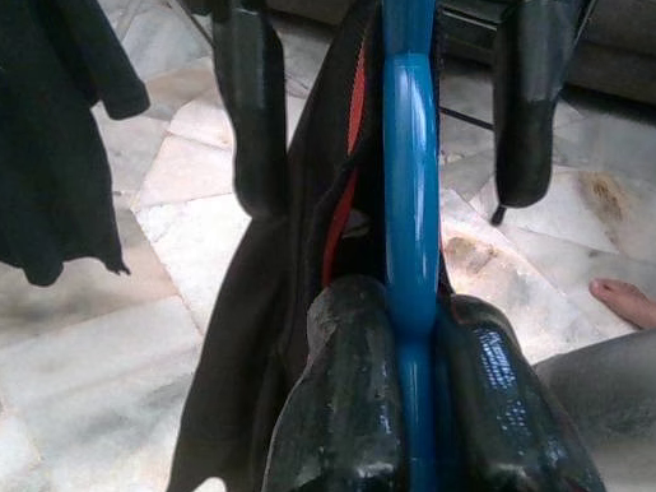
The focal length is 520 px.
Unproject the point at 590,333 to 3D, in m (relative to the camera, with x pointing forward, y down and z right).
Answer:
(0.983, 0.172, 0.515)

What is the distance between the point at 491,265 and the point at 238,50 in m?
0.992

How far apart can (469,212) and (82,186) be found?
0.772 m

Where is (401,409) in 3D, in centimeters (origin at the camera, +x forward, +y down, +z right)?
(6.3, 2.0, 0.9)

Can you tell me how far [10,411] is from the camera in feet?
2.740

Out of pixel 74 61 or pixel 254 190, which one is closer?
pixel 254 190

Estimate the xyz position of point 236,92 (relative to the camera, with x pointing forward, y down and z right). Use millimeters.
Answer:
(146, -43, -25)

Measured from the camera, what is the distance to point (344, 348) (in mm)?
72

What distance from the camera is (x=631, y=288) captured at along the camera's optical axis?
3.332 ft

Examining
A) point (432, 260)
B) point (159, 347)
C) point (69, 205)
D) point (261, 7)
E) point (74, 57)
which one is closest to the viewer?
point (432, 260)

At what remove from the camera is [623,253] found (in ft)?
3.638

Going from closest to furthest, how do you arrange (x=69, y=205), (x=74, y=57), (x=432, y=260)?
(x=432, y=260)
(x=74, y=57)
(x=69, y=205)

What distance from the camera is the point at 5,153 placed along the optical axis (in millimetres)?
628

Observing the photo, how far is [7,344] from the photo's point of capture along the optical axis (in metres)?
0.900

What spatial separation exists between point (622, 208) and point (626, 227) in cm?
5.9

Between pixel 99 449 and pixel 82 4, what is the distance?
2.044 feet

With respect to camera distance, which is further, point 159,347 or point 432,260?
point 159,347

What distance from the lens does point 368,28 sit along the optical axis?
95 millimetres

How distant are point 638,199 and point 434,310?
1.348 metres

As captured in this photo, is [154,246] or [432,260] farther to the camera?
[154,246]

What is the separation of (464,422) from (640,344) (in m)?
0.262

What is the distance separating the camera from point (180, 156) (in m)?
1.222

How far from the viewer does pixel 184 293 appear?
0.992 meters
